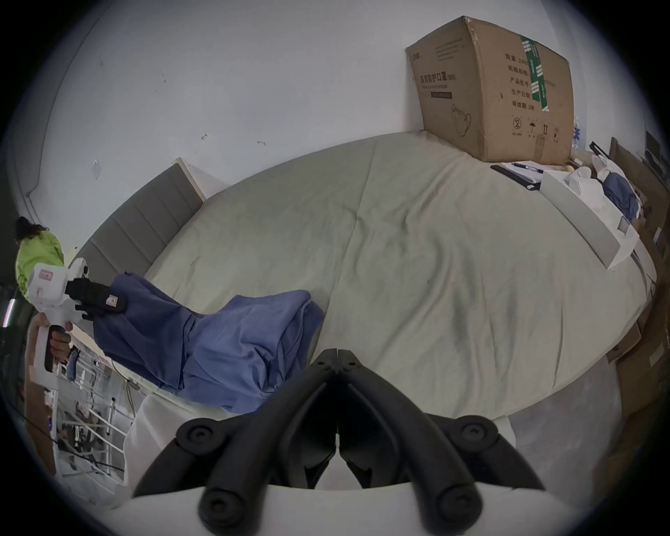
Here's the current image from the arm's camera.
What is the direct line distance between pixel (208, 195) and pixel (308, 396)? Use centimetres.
That's roughly 156.0 centimetres.

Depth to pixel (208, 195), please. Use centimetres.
Close to 119.7 centimetres.

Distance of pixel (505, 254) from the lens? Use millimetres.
Its depth is about 238 millimetres.

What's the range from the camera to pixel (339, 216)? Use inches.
Maybe 16.9 inches.

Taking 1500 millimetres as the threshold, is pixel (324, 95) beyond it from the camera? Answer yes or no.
No

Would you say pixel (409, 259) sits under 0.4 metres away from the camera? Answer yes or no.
Yes

